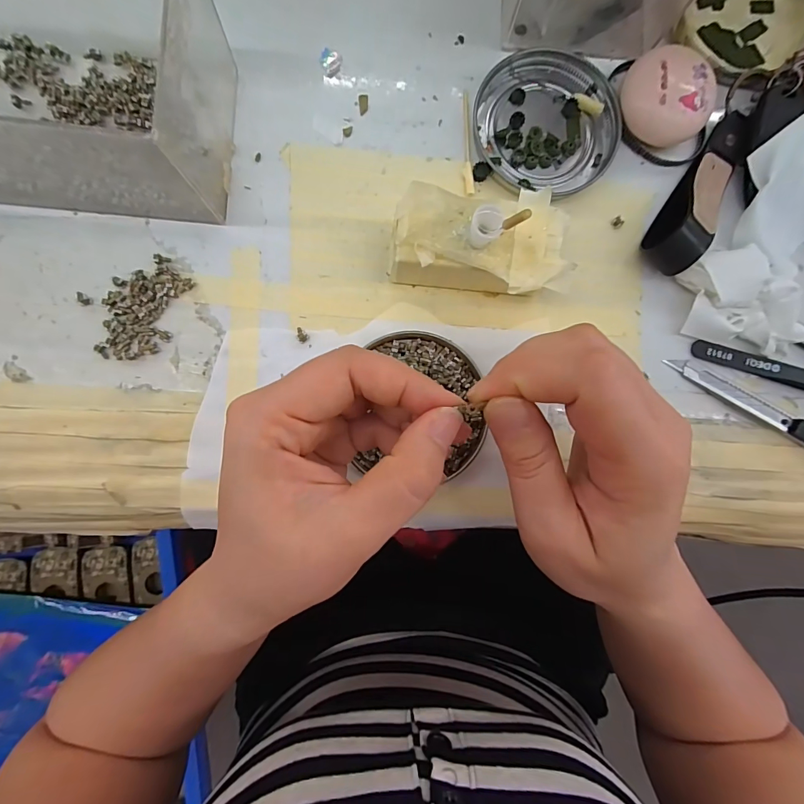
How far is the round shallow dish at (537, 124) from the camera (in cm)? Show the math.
Edge pixels: (471, 123), (622, 123)
Real size ≈ 8.3 cm
Size in the image = 622 − 471 = 151 px
Focal length ≈ 410 px
Distance = focal length × real size ÷ size in the image = 410 × 8.3 ÷ 151 = 22.5 cm
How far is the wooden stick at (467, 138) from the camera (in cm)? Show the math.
Edge pixels: (462, 95), (469, 195)
Real size ≈ 5.5 cm
Size in the image = √((469 − 462)² + (195 − 95)²) = 100 px
Distance = focal length × real size ÷ size in the image = 410 × 5.5 ÷ 100 = 22.6 cm
